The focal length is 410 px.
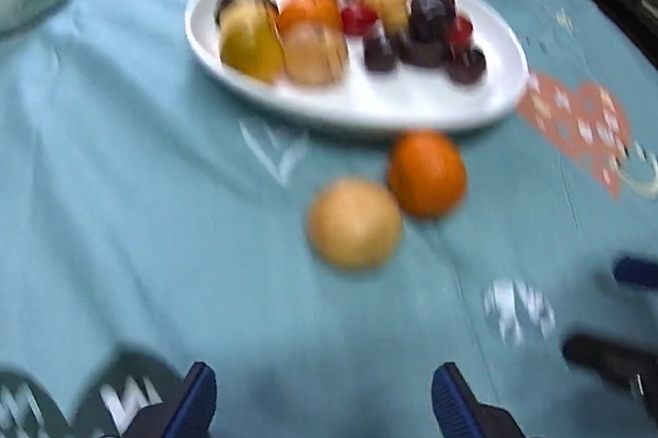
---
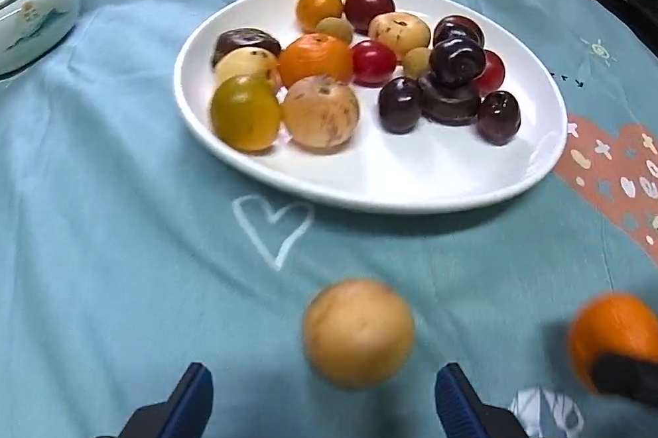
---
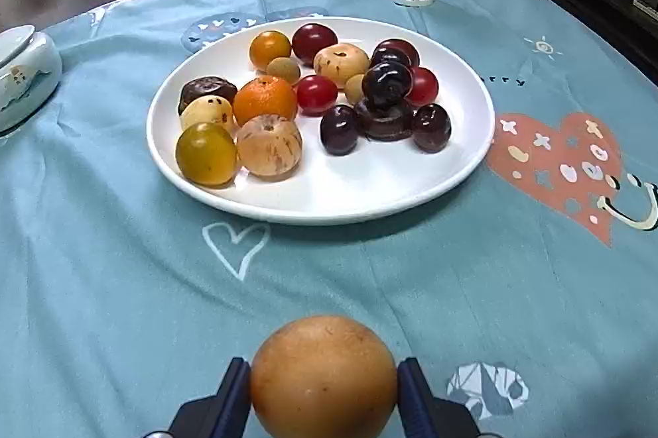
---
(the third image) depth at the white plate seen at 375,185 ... 25.7 cm
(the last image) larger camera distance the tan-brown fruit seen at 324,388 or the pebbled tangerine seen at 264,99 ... the pebbled tangerine
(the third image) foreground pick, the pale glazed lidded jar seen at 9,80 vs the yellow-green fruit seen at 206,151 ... the yellow-green fruit
